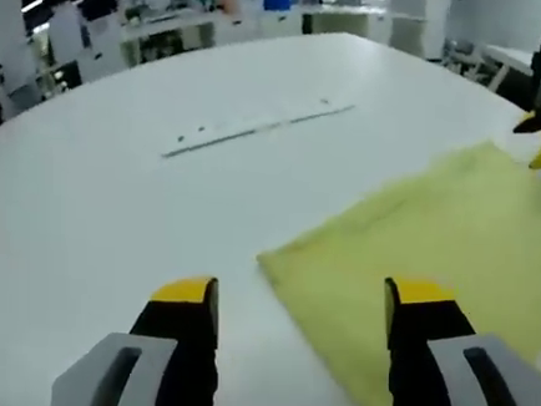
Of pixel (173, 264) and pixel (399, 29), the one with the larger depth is pixel (399, 29).
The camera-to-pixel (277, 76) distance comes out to 50.0 centimetres.
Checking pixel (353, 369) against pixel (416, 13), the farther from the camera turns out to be pixel (416, 13).
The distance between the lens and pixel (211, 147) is 32.5 centimetres.
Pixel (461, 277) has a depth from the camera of 16.7 centimetres.
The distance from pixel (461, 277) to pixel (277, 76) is 48.5 centimetres.
